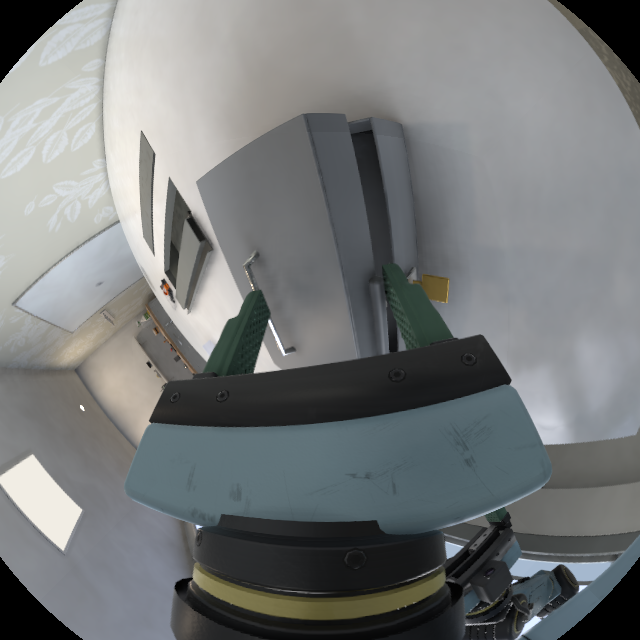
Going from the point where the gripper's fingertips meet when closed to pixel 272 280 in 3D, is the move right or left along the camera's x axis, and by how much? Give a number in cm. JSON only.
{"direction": "left", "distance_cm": 3.8}

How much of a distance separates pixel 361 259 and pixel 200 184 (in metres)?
0.172

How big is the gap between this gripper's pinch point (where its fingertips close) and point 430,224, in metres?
0.106

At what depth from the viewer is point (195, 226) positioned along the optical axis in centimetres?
40.6

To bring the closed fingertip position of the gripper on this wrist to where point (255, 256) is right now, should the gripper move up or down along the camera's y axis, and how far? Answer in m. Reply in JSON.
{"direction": "up", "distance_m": 0.028}

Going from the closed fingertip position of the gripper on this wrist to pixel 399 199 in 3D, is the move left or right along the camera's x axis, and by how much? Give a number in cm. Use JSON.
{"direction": "right", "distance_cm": 5.1}

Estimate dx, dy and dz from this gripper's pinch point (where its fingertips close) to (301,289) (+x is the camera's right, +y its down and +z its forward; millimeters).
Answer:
(-14, -1, 3)

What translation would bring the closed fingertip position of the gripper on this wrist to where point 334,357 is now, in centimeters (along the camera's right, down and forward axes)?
(0.9, 4.7, 2.4)

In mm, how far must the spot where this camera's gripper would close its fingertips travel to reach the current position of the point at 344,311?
26

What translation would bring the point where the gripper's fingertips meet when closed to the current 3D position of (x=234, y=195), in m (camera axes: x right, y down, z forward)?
(-0.063, -0.069, -0.004)

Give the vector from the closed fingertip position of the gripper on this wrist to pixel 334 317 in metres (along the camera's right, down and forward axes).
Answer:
(0.007, 0.018, -0.007)

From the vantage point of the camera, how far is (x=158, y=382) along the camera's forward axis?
3.178 m

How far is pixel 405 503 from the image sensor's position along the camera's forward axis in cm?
3.3

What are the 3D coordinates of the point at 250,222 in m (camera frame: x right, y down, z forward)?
(-0.048, -0.068, 0.153)

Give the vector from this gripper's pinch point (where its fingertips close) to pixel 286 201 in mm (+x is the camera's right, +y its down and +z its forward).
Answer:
(-19, -42, -38)

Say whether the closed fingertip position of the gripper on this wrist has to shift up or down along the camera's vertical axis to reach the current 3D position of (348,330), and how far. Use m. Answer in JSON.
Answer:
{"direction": "down", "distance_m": 0.025}

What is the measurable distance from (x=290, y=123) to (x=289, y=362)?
0.764 ft

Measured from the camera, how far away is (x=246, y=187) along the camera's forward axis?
131 mm

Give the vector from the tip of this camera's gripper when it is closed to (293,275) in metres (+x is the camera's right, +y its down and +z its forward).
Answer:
(-0.019, -0.009, 0.000)

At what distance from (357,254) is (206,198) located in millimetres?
162
